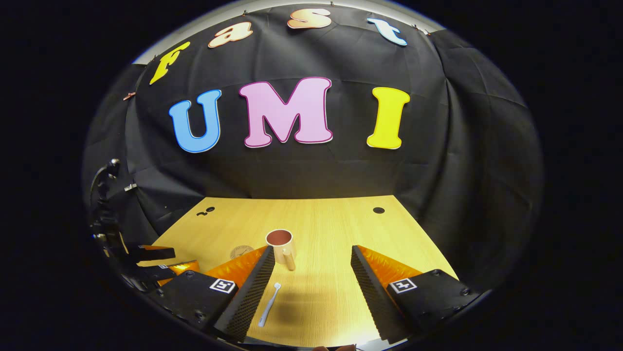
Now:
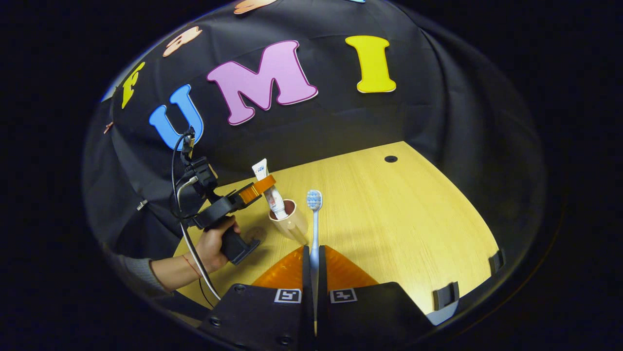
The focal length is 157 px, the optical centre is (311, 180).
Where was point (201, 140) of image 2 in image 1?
[211, 150]
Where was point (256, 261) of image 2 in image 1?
hidden
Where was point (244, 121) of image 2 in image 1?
[258, 146]
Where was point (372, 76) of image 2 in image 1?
[383, 131]
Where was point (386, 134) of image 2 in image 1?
[379, 187]
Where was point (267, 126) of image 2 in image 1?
[278, 157]
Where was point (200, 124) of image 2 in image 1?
[217, 134]
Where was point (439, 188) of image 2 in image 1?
[416, 240]
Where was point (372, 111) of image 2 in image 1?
[374, 164]
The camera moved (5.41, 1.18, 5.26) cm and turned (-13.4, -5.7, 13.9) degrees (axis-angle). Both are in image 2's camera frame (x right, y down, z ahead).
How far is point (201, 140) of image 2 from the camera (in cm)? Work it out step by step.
Same point in image 1: (211, 150)
Lens distortion: too large to triangulate
Estimated depth ≈ 57.0 cm
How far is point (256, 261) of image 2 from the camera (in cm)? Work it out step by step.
Same point in image 1: hidden, so can't triangulate
Estimated depth ≈ 35.9 cm
